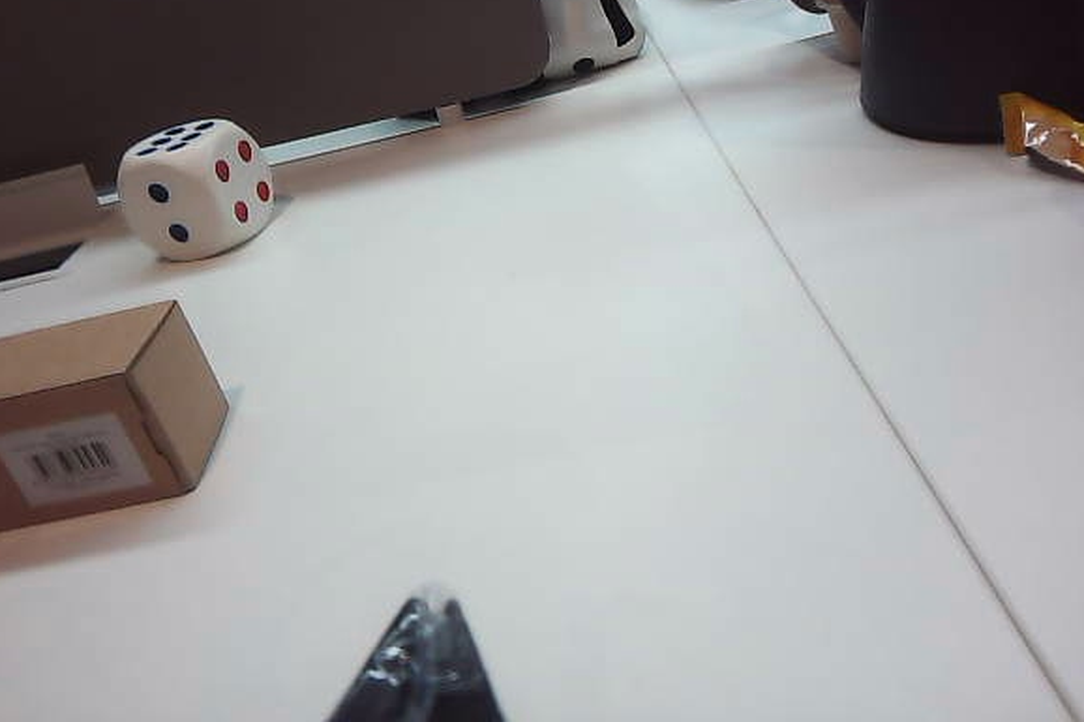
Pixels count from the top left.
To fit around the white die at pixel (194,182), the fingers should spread 11 cm.
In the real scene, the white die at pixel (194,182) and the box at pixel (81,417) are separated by 26 cm, point to point.
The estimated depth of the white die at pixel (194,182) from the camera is 60 cm.
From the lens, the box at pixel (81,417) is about 37 cm away.
